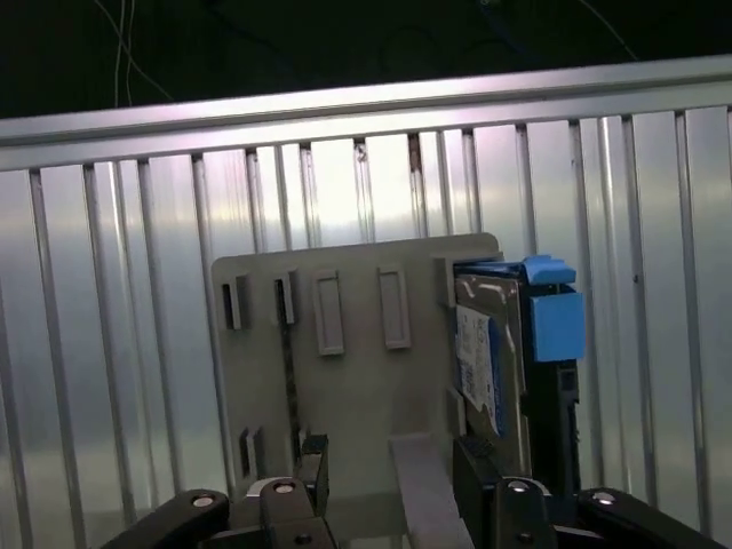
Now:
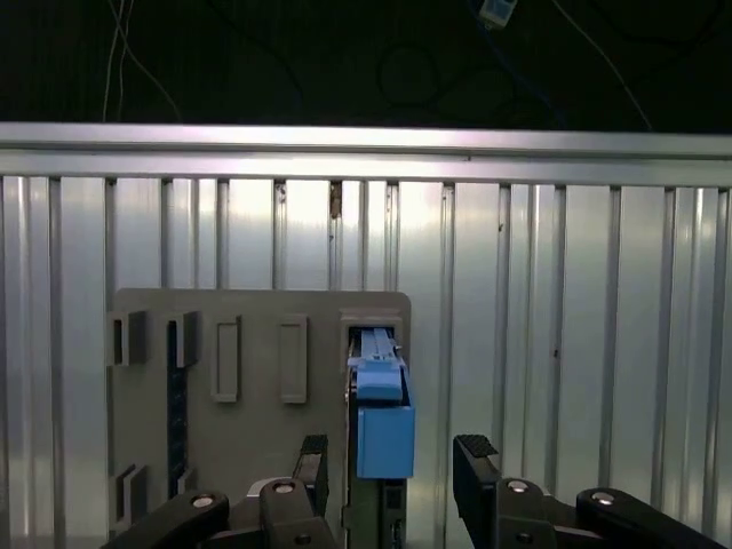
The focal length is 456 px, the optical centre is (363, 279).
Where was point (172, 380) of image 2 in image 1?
[283, 337]
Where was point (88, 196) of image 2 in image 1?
[176, 173]
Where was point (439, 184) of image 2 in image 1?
[512, 127]
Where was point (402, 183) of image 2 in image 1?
[476, 129]
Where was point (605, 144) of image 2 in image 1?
[666, 71]
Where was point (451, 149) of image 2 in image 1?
[518, 92]
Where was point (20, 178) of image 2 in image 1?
[109, 164]
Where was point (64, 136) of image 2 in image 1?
[148, 119]
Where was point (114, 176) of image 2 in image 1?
[200, 152]
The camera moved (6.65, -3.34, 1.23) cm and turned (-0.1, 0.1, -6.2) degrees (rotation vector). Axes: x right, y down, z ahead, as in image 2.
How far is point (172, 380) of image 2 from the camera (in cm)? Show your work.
Same point in image 1: (283, 337)
Lens distortion: small
With the camera's turn undone = (283, 337) rotated by (0.1, -0.1, 6.2) degrees = (276, 327)
Shift in x = 276 - 172 = 104 px
Pixels from centre = 276 - 363 = -87 px
Depth = (focal length * move right - pixels from centre * move ahead) / shift = (456 * 6.65 - (-87) * 1.23) / 104 = (3032.4 - (-107.01)) / 104 = 3139.41 / 104 = 30.2 cm
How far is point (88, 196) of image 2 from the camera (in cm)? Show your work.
Same point in image 1: (176, 173)
Lens distortion: small
With the camera's turn undone = (176, 173) rotated by (0.1, -0.1, 6.2) degrees = (188, 152)
Shift in x = 188 - 88 = 100 px
Pixels from centre = 188 - 363 = -175 px
Depth = (focal length * move right - pixels from centre * move ahead) / shift = (456 * 6.65 - (-175) * 1.23) / 100 = (3032.4 - (-215.25)) / 100 = 3247.65 / 100 = 32.5 cm
